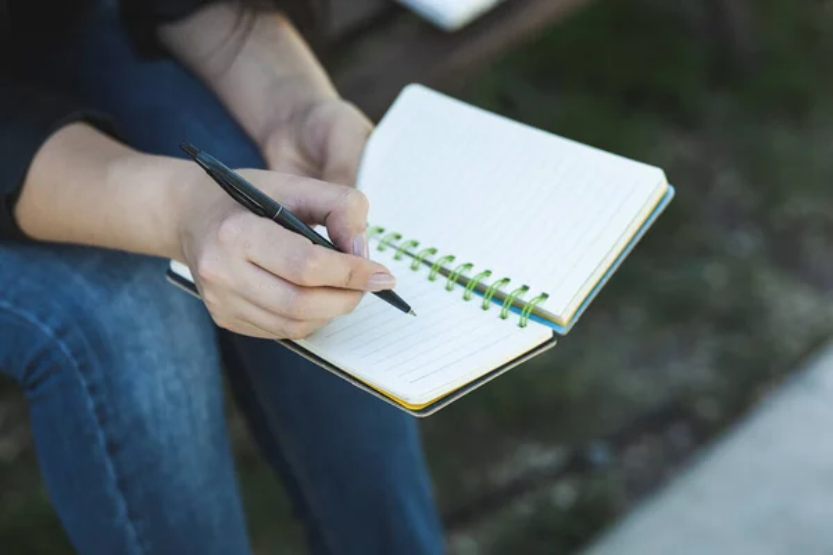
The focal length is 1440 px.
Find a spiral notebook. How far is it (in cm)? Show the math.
Pixel: (476, 247)
Edge pixels: (326, 368), (601, 151)
Size in the image = √((601 - 326)² + (368 - 151)²) = 350 px
True size ≈ 17.1 cm
Depth = focal length × true size / size in the image = 1440 × 17.1 / 350 = 70.4 cm
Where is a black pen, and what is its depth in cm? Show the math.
Pixel: (271, 210)
Edge pixels: (182, 143), (415, 315)
Size in the image = √((415 - 182)² + (315 - 143)²) = 290 px
True size ≈ 12.7 cm
Depth = focal length × true size / size in the image = 1440 × 12.7 / 290 = 63.1 cm
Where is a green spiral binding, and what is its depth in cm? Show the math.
Pixel: (458, 274)
Edge pixels: (367, 232), (533, 310)
Size in the image = √((533 - 367)² + (310 - 232)²) = 183 px
True size ≈ 9.0 cm
Depth = focal length × true size / size in the image = 1440 × 9.0 / 183 = 70.8 cm
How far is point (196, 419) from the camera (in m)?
0.74
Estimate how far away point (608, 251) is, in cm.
68.2
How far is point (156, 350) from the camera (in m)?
0.73
